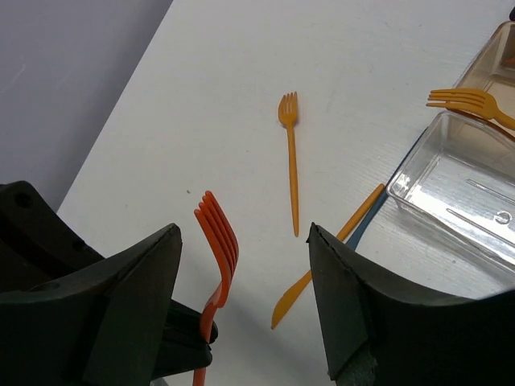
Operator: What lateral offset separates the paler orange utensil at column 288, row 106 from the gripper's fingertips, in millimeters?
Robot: 42 mm right
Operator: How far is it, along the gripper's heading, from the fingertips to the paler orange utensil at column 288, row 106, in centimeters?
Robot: 24.5 cm
